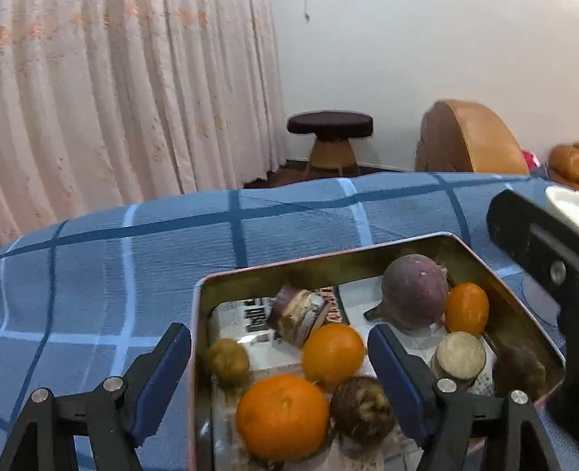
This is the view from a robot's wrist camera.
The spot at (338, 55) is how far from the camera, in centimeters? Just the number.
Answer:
194
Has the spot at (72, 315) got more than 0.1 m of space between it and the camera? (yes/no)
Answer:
yes
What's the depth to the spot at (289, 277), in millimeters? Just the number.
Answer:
194
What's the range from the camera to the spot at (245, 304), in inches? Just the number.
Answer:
8
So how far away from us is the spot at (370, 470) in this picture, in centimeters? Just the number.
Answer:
10
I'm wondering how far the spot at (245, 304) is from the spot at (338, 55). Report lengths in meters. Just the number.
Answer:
2.36
